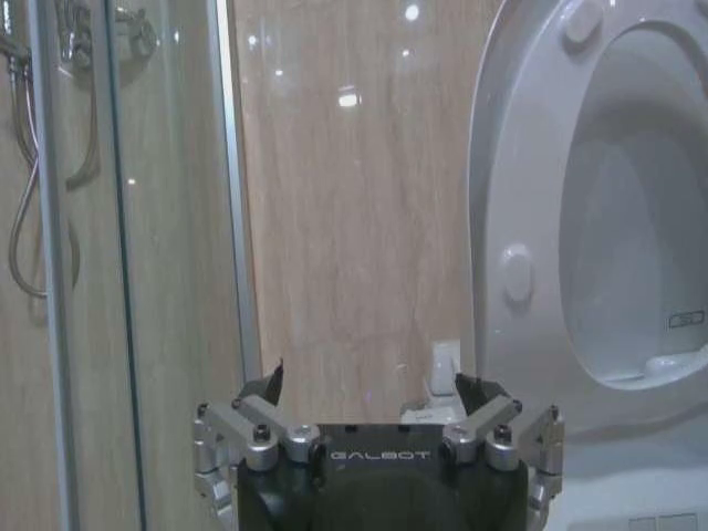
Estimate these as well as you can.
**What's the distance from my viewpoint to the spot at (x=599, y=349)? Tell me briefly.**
19.6 inches from the camera.

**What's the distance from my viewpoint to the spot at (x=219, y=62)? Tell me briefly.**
32.2 inches from the camera.

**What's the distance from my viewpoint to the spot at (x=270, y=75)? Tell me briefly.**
33.9 inches from the camera.

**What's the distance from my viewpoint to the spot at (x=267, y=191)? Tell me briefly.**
32.6 inches from the camera.

